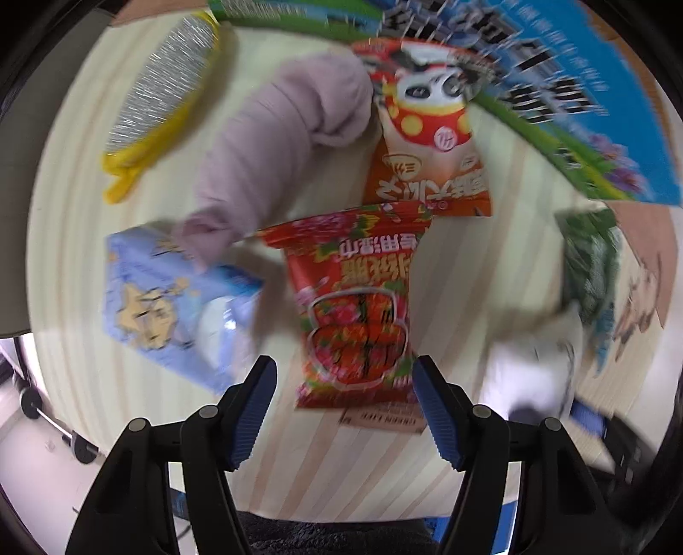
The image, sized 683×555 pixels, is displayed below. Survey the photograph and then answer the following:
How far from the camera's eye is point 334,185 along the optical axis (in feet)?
0.373

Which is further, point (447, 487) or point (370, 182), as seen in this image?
point (447, 487)

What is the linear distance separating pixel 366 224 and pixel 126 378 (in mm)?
177

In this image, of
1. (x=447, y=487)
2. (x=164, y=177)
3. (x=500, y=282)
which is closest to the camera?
(x=164, y=177)

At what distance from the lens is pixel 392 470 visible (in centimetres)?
16.8

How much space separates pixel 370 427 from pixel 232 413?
0.110 meters

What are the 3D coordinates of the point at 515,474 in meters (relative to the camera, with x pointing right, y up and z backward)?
(0.206, -0.222, -0.204)

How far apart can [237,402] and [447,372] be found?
12.5cm

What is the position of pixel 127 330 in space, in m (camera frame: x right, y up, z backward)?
(-0.128, -0.024, -0.115)

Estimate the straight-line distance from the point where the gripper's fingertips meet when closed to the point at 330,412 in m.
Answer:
0.042

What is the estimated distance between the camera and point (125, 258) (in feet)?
0.324

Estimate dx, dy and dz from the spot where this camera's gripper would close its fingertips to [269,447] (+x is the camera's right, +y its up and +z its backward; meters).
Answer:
(-0.050, -0.071, -0.017)

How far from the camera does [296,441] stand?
0.148 metres

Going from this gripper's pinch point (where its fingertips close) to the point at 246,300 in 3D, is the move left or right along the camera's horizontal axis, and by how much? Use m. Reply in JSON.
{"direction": "left", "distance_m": 0.044}

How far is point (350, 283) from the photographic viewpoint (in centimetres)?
10.8

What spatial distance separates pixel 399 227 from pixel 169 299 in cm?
11.7

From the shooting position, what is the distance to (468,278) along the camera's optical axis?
134 millimetres

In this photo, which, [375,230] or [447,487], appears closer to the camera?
[375,230]

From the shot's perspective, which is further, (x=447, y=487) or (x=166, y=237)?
(x=447, y=487)

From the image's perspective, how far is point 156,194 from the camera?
101 millimetres

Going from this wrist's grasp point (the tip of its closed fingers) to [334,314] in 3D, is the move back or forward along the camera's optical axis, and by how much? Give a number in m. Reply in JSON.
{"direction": "back", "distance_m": 0.020}

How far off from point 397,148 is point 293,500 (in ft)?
0.859

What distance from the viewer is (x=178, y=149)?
9.7 cm

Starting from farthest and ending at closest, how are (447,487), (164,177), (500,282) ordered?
(447,487) > (500,282) > (164,177)

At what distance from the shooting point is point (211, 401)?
0.439ft

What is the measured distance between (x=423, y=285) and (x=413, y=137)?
0.249ft

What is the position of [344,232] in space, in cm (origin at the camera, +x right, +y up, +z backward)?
(0.0, 2.4, -10.5)
